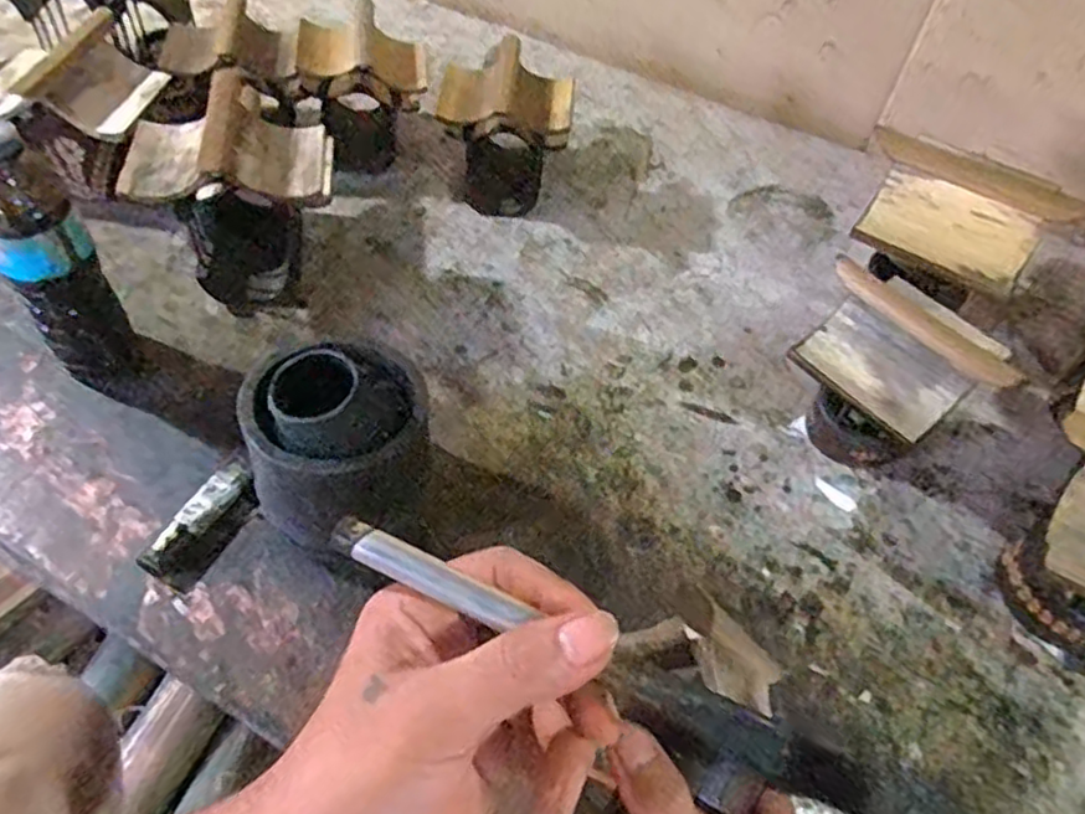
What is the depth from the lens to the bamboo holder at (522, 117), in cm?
67.9
